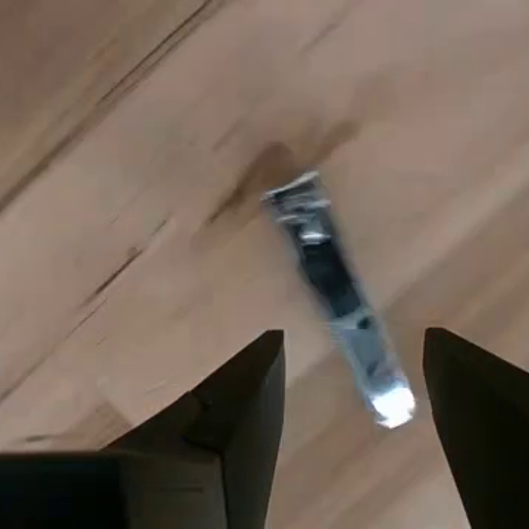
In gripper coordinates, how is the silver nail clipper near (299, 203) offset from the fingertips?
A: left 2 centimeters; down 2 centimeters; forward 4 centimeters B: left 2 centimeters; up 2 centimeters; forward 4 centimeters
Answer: B
